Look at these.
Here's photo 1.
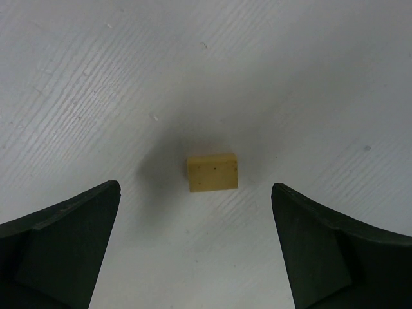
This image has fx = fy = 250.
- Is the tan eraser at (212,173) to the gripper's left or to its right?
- Right.
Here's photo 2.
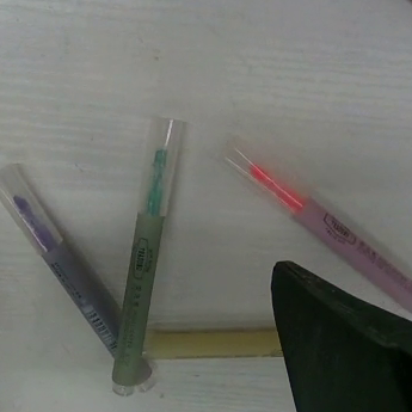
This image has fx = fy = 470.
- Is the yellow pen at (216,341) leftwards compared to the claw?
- No.
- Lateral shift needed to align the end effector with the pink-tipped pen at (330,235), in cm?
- Right 8.2 centimetres.
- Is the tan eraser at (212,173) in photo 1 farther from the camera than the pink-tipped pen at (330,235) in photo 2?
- No.
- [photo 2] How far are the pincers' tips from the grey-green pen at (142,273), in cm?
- 4.7 centimetres.
